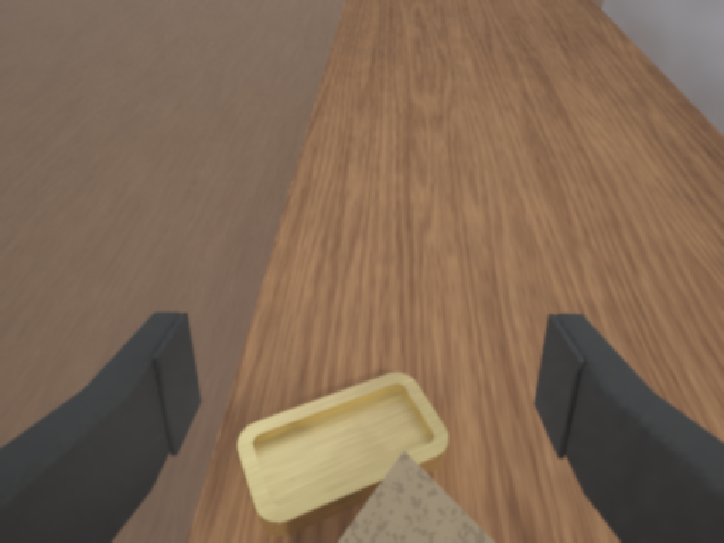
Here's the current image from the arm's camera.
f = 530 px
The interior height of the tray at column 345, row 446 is 1.0 cm.
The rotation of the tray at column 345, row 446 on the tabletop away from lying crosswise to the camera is 24°.
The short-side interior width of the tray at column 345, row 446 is 4.9 cm.
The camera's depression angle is 42°.
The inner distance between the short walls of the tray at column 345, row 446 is 10.6 cm.
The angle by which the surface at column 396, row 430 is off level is 0°.
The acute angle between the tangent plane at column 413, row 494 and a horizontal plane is 28°.
